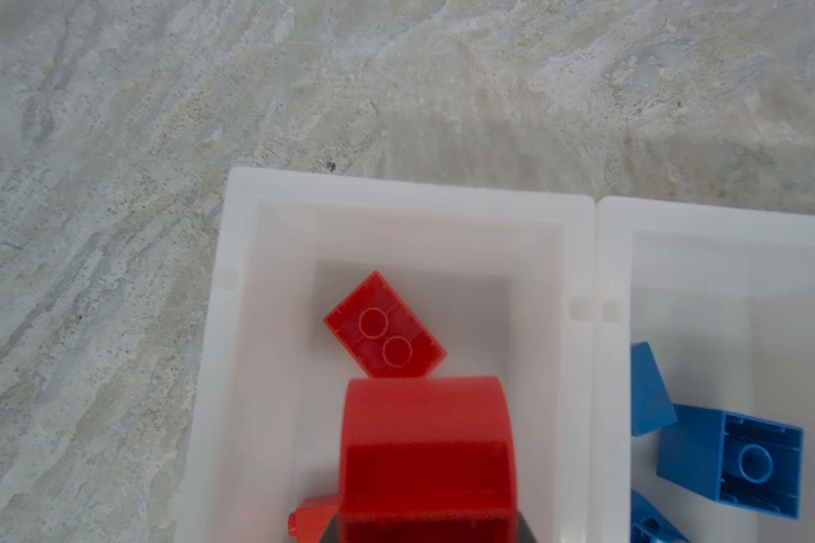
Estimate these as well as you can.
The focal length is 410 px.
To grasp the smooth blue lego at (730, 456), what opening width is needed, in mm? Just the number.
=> 32
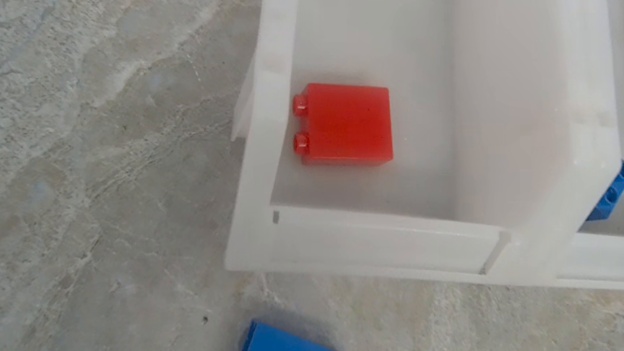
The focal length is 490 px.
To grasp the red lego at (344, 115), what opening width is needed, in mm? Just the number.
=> 40
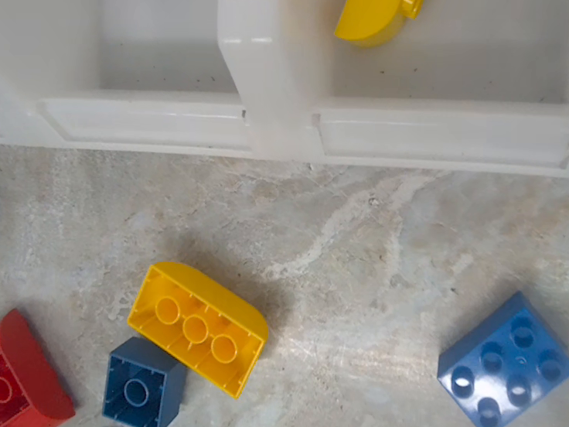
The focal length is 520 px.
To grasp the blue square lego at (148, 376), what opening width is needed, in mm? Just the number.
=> 38
